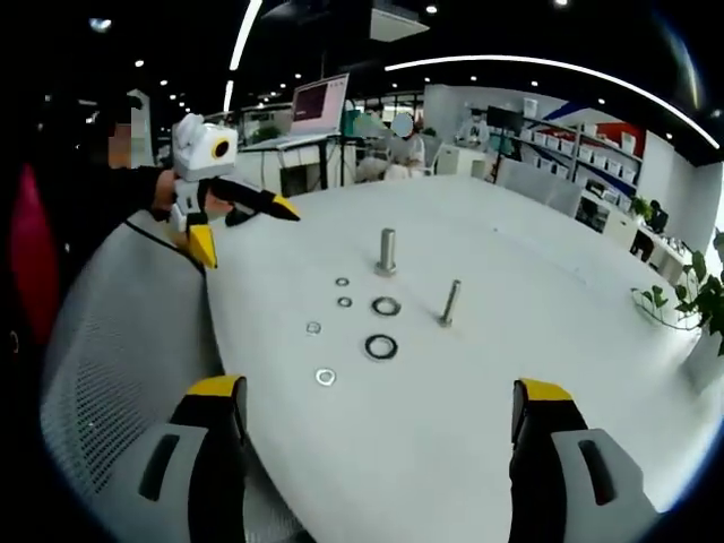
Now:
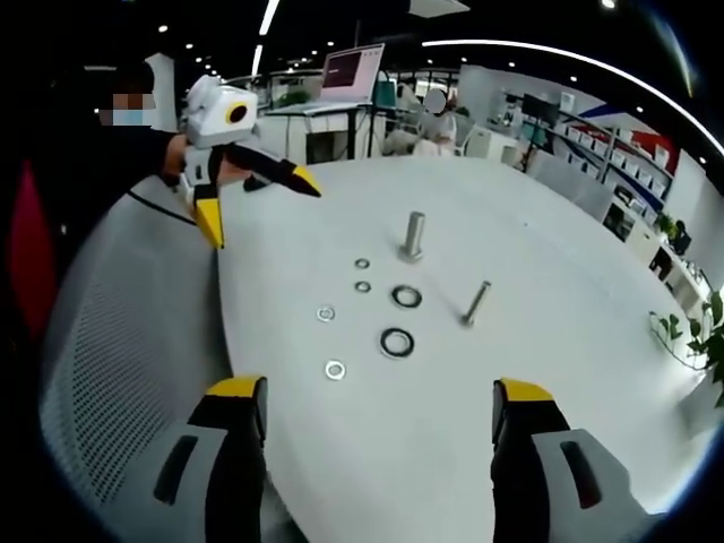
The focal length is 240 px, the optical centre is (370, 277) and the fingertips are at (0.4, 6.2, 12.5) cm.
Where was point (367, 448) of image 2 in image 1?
[362, 446]
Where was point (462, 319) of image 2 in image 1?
[439, 320]
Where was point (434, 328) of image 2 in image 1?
[415, 332]
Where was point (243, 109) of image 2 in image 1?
[226, 144]
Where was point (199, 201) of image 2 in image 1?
[192, 227]
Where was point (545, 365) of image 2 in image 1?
[528, 356]
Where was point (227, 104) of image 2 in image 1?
[212, 140]
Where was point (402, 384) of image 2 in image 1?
[388, 384]
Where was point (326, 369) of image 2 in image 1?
[317, 376]
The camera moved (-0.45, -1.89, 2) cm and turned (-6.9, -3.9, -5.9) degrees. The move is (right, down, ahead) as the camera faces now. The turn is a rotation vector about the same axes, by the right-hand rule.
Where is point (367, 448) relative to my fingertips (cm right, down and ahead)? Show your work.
Same point in image 1: (362, 446)
Lens distortion: too large to triangulate
Estimated depth ≈ 15.0 cm
Right of the camera ≈ -0.3 cm
Down from the camera ≈ 13.1 cm
From the fingertips = (right, down, depth) - fingertips = (-0.3, 13.1, 15.0) - (0.4, 6.2, 12.5) = (-0.7, 6.9, 2.5) cm
Would the fingertips close on that exact spot? no
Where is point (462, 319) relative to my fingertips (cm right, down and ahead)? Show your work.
Same point in image 1: (439, 320)
Lens distortion: small
Corrected for the turn = (439, 320) rotated by (6.9, 3.9, 5.9) degrees = (452, 299)
Shift in y = 299 - 319 = -20 px
Pixels from centre = 299 - 277 = 22 px
Depth = (focal length · move down - pixels from centre · move ahead) / shift = (240 · (-1.89) - 22 · 2) / (-20) = (-453.6 - 44) / (-20) = -497.6 / (-20) = 24.9 cm
Right of the camera ≈ 10.1 cm
Down from the camera ≈ 4.7 cm
From the fingertips = (right, down, depth) - fingertips = (10.1, 4.7, 24.9) - (0.4, 6.2, 12.5) = (9.7, -1.5, 12.4) cm
Would the fingertips close on that exact spot? no
